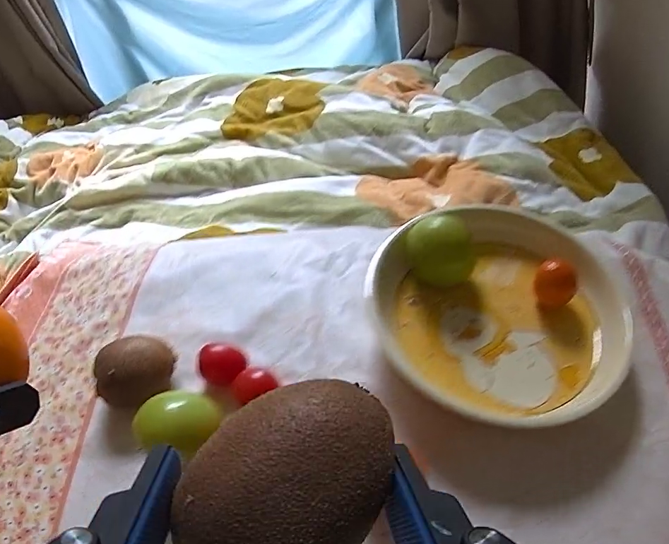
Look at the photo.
Tell me the distance from the camera to the cream dish at pixel x=608, y=371.
Answer:
24.1 cm
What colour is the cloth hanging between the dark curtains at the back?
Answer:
It is light blue.
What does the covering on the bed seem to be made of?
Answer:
Soft fabric.
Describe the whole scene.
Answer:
A gripper holds a brown, kiwi-like fruit over a cloth-covered surface, with more small fruits lying nearby. A round dish on the right holds a green fruit and a small orange one. Behind it is a bed with a patterned quilt, and curtains hang at the back.
